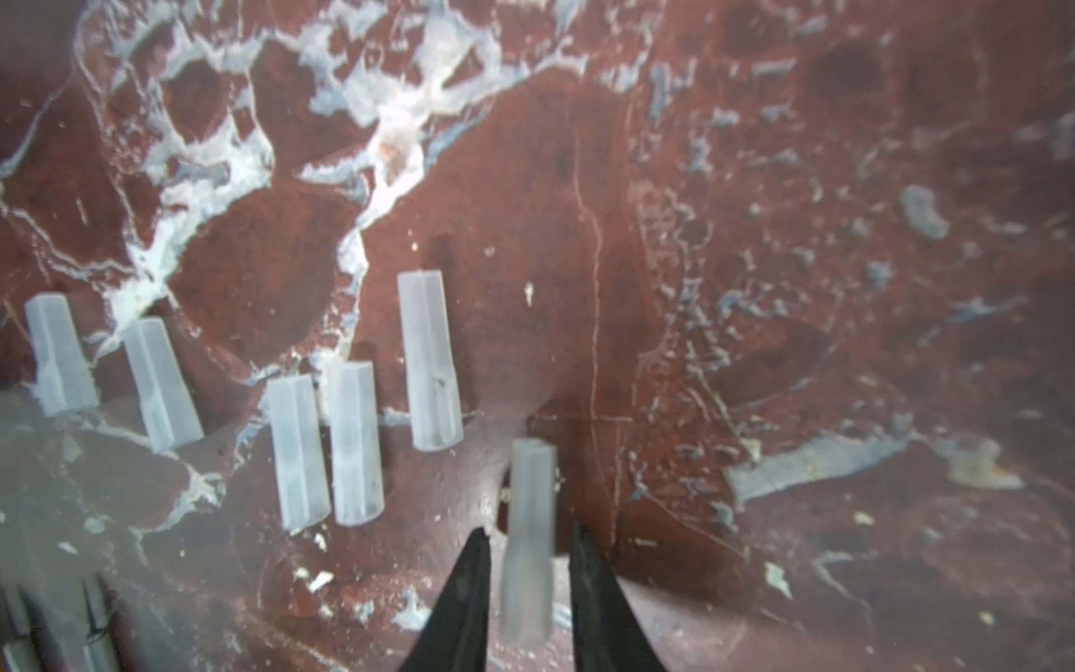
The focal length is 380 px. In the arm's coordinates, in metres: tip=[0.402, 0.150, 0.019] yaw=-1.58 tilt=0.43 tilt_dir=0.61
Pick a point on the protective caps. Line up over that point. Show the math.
Protective caps: at (354, 442)
Spot straight below the gripper: (529, 546)
Gap right in the picture ≈ -0.048 m
Gap up in the picture ≈ 0.022 m
Picture right, in the arm's axes = (cos(yaw), sin(yaw)) = (cos(-1.58), sin(-1.58)) = (-0.009, -1.000)
Picture up, in the arm's axes = (-sin(yaw), cos(yaw)) = (1.000, -0.009)
Move = gap right * picture right + gap up * picture up = -0.048 * (-0.009, -1.000) + 0.022 * (1.000, -0.009) = (0.022, 0.048) m
New position = tip + move = (0.402, 0.150) + (0.022, 0.048) = (0.424, 0.198) m
Length of the move = sqrt(0.022^2 + 0.048^2) = 0.053 m
Lined up to begin with (within 0.02 m)? 0.053 >= 0.02, so no
